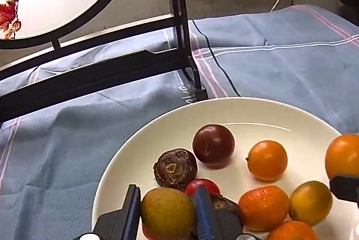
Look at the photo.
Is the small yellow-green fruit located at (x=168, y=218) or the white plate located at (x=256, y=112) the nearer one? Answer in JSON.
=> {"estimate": "small yellow-green fruit"}
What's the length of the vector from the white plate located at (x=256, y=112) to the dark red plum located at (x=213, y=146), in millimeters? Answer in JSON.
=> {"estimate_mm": 80}
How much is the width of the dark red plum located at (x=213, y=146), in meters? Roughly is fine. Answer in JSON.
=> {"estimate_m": 0.04}
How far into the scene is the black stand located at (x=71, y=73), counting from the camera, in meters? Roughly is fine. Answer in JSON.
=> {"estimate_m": 0.34}
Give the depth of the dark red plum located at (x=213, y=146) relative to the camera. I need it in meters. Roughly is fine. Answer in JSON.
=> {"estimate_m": 0.24}
